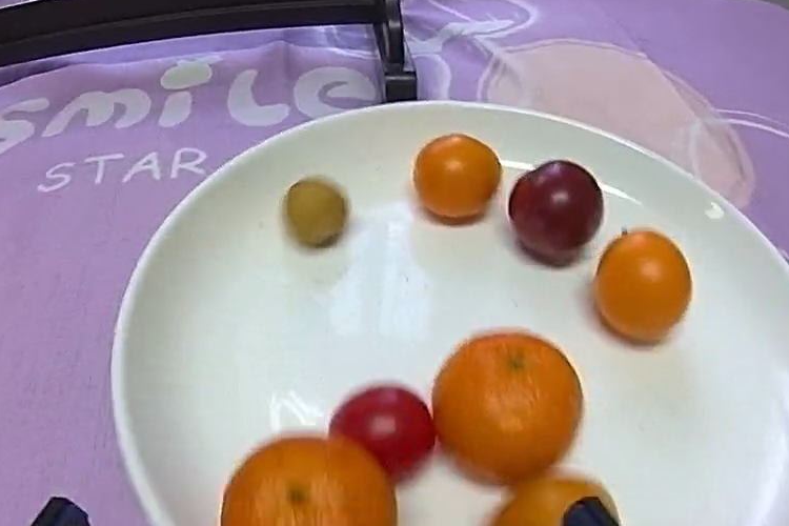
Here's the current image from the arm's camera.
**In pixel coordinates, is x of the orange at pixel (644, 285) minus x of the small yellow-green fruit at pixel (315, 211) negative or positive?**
positive

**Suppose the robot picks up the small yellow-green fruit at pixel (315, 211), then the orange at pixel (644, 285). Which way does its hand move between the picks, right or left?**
right

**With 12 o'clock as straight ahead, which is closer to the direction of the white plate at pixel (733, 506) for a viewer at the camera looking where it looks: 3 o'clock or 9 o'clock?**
3 o'clock

